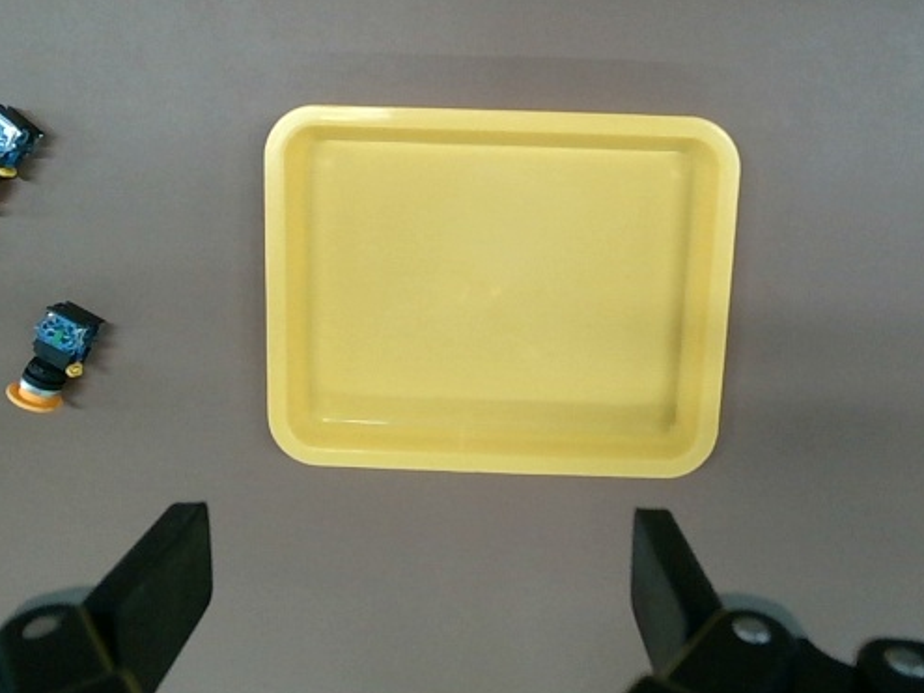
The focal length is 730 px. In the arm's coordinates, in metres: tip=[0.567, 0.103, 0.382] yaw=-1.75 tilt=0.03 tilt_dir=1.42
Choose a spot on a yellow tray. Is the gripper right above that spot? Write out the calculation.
Yellow tray: pixel (499, 284)
Going straight down, the gripper lands at: (475, 279)
Error right in the image ≈ 0.018 m
Error up in the image ≈ -0.004 m
Image right, in the arm's axes = (cos(yaw), sin(yaw)) = (cos(-1.75), sin(-1.75)) = (-0.178, -0.984)
Image up, in the arm's axes = (-sin(yaw), cos(yaw)) = (0.984, -0.178)
Move = error right × image right + error up × image up = 0.018 × (-0.178, -0.984) + (-0.004) × (0.984, -0.178) = (-0.007, -0.017) m
Target = tip + move = (0.567, 0.103) + (-0.007, -0.017) = (0.560, 0.086) m
Length of the move = √((-0.007)² + (-0.017)²) = 0.018 m
Lined up (within 0.02 m)? 0.018 < 0.02, so yes
